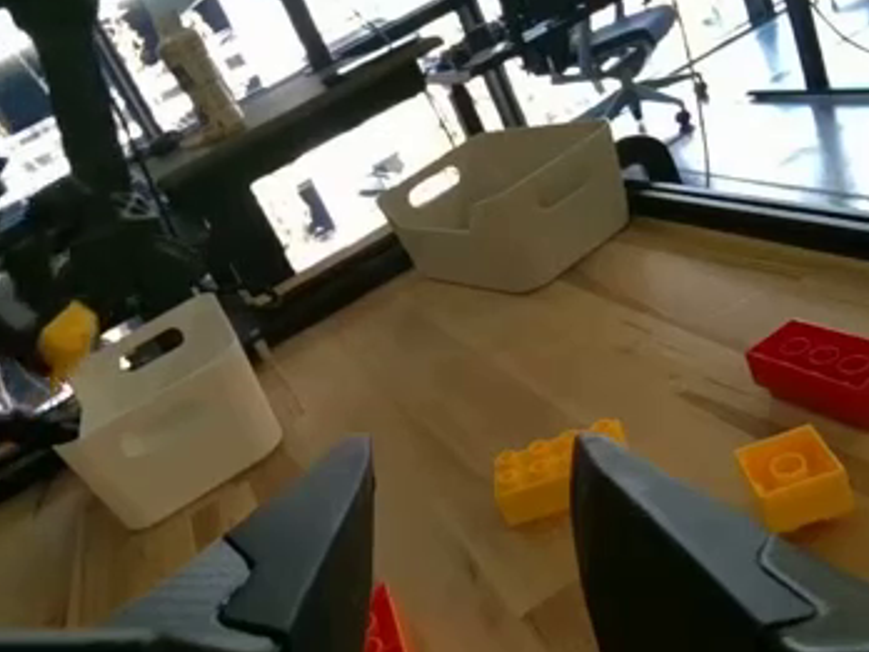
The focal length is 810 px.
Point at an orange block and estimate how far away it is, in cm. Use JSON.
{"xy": [797, 478], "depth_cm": 30.2}
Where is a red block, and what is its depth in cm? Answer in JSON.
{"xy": [847, 375], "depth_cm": 33.7}
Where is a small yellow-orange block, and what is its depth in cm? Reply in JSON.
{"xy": [530, 468], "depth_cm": 38.3}
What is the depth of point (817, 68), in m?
3.016
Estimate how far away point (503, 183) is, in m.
0.733
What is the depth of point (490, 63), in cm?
244.1
